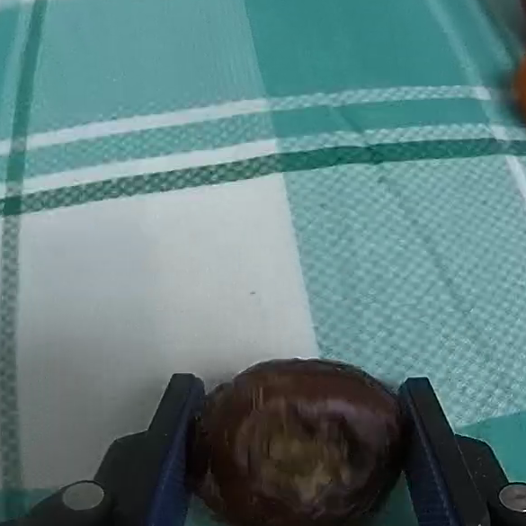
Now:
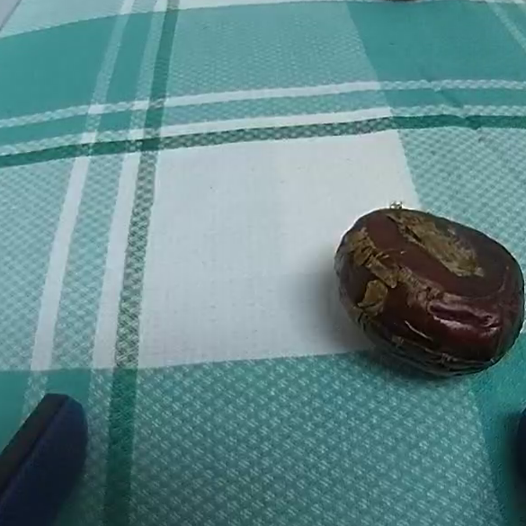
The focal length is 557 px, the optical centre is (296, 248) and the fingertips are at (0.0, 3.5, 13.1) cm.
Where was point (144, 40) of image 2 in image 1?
[8, 49]
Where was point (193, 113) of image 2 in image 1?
[57, 158]
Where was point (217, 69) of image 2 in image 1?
[85, 89]
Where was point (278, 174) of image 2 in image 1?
[148, 245]
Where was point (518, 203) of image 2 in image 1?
[417, 271]
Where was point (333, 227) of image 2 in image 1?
[206, 319]
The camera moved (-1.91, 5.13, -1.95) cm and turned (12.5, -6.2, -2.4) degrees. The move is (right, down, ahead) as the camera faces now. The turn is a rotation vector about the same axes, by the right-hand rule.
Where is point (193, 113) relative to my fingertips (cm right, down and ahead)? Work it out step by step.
Match in image 1: (57, 158)
Lens distortion: large, but it has little effect on this depth
Without the rotation = (57, 158) rotated by (-12.5, 6.2, 2.4) degrees = (129, 273)
Parallax in y = 273 − 113 = 160 px
Pixels from centre = 273 − 248 = 25 px
Depth = (focal length × move down − pixels from centre × move ahead) ÷ parallax = (557 × 5.13 − 25 × (-1.95)) ÷ 160 = (2857.41 − (-48.75)) ÷ 160 = 2906.16 ÷ 160 = 18.2 cm
Right of the camera ≈ -3.5 cm
Down from the camera ≈ -4.6 cm
Offset = (right, down, depth) − fingertips = (-3.5, -4.6, 18.2) − (0.0, 3.5, 13.1) = (-3.5, -8.1, 5.1) cm
Between the fingers? no
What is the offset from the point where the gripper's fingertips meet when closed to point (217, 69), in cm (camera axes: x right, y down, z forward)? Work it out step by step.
Match in image 1: (85, 89)
Lens distortion: large, but it has little effect on this depth
Without the rotation = (85, 89) rotated by (-12.5, 6.2, 2.4) degrees = (162, 211)
Parallax in y = 211 − 69 = 142 px
Pixels from centre = 211 − 248 = -37 px
Depth = (focal length × move down − pixels from centre × move ahead) ÷ parallax = (557 × 5.13 − (-37) × (-1.95)) ÷ 142 = (2857.41 − 72.15) ÷ 142 = 2785.26 ÷ 142 = 19.6 cm
Right of the camera ≈ -2.9 cm
Down from the camera ≈ -6.6 cm
Offset = (right, down, depth) − fingertips = (-2.9, -6.6, 19.6) − (0.0, 3.5, 13.1) = (-2.9, -10.1, 6.5) cm
Between the fingers? no
